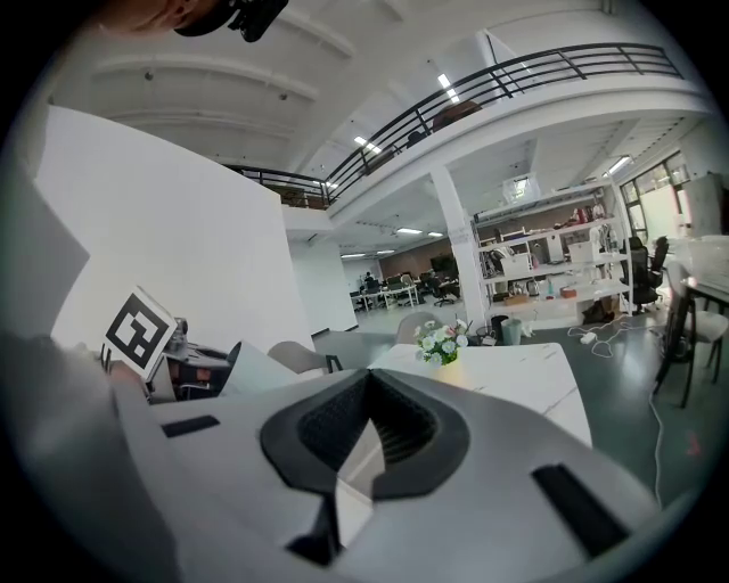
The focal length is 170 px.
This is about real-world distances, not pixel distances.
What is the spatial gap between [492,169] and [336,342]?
4.885 meters

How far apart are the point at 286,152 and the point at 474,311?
687.6 centimetres

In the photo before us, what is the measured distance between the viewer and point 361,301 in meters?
6.845

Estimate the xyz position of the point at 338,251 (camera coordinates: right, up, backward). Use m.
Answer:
(-0.999, 1.145, -5.367)

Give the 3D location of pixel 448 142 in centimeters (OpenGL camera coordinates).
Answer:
(103.4, 191.5, -177.3)

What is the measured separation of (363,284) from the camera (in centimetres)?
662.2

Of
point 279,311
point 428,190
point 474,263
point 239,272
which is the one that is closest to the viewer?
point 239,272

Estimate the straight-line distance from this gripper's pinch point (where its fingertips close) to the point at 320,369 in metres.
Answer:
1.518

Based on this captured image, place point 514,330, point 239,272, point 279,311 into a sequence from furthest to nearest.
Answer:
point 514,330 → point 279,311 → point 239,272

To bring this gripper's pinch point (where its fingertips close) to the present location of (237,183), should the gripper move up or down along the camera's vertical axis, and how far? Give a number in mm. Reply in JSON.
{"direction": "up", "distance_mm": 885}

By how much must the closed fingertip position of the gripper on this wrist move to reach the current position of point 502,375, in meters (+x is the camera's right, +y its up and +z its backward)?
(0.398, -0.208, -0.295)

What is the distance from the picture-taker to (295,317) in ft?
4.358

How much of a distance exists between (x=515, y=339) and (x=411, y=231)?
4196 mm

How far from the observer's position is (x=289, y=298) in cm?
131.5

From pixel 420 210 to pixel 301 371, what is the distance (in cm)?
436.1

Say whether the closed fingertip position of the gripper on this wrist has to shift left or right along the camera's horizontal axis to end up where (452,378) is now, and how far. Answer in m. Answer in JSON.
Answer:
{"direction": "right", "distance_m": 0.248}

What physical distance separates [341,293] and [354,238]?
6.027ft

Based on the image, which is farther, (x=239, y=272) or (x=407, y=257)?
(x=407, y=257)

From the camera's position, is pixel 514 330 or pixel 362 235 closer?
pixel 514 330

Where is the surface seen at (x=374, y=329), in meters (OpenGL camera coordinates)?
(0.103, -1.114, -4.400)

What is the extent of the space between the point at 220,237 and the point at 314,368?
47.39 inches

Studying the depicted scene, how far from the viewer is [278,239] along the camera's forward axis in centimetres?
131.0

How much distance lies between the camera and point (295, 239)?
171.49 inches

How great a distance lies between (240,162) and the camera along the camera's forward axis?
13.989ft

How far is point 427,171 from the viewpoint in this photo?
2.080m

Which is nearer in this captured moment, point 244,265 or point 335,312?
point 244,265

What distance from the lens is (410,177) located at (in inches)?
89.06
